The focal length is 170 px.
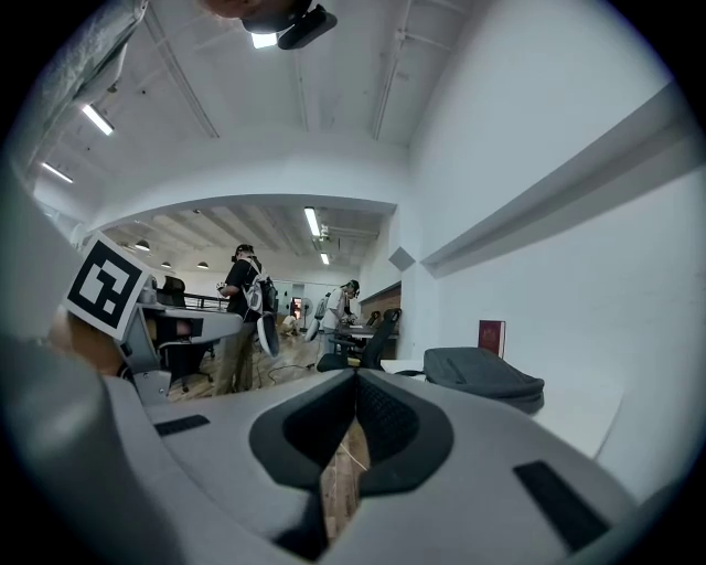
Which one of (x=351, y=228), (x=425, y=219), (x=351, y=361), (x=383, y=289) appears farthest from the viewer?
(x=351, y=228)

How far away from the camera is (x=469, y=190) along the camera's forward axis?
2.654ft

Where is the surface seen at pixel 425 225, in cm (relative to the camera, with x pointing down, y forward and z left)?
(-55.6, 139.9, -62.9)

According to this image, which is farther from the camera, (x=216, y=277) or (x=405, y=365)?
(x=216, y=277)

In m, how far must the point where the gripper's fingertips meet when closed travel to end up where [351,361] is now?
1.73

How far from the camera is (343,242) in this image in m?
4.54

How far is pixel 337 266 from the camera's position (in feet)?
17.89

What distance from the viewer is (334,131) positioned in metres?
1.78

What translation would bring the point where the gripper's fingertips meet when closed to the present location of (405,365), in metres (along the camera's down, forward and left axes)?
(0.313, 0.603, -0.235)

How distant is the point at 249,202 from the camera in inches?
68.34

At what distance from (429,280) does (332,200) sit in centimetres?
134.9

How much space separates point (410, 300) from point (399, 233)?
662 mm

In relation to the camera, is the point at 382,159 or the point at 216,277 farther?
the point at 216,277

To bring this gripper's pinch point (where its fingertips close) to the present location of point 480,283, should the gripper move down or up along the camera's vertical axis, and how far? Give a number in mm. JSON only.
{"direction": "up", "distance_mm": 76}

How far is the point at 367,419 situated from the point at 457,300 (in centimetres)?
126.1

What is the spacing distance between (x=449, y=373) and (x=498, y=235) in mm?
819

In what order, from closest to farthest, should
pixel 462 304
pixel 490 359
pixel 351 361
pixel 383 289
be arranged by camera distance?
pixel 490 359 < pixel 462 304 < pixel 351 361 < pixel 383 289

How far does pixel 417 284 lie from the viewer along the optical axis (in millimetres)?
1439

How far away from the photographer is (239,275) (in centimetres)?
131.2

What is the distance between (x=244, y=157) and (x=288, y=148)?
0.61 m

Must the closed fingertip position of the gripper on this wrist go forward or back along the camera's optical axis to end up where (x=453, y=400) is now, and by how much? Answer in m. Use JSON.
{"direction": "back", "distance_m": 0.042}

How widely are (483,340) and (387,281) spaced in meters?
1.95

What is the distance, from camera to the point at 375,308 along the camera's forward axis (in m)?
3.88

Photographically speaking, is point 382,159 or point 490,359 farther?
point 382,159

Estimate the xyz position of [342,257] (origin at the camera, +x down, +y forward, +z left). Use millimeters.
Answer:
(-957, 5412, 448)

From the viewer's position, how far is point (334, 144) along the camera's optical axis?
5.748 ft

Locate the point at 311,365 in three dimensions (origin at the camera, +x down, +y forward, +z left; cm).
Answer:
(140.8, 274.0, 79.0)
